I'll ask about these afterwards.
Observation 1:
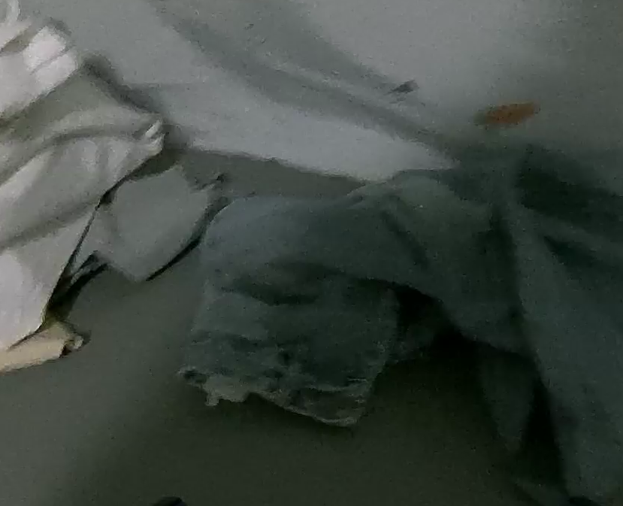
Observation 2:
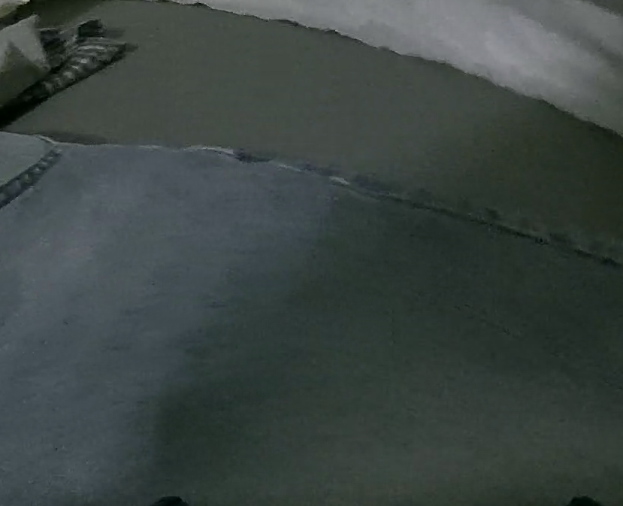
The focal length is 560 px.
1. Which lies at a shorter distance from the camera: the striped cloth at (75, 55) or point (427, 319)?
Point (427, 319) is nearer.
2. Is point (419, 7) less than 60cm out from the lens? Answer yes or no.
Yes
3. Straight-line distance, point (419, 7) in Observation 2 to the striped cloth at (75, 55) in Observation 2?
approx 23.9cm
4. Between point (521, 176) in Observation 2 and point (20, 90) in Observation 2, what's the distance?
Roughly 30.8cm.
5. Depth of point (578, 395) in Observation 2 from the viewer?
Around 16.0cm.
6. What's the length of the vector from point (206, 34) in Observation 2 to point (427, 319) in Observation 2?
They're about 30.8cm apart.
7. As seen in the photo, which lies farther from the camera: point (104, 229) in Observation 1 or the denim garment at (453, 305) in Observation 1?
That's point (104, 229) in Observation 1.
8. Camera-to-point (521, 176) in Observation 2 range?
25.4cm from the camera.
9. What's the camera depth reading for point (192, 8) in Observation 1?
It's about 68.4cm away.
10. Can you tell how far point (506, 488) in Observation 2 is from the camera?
Point (506, 488) in Observation 2 sits about 14.0cm away.
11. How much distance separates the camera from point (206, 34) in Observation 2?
Roughly 39.6cm from the viewpoint.
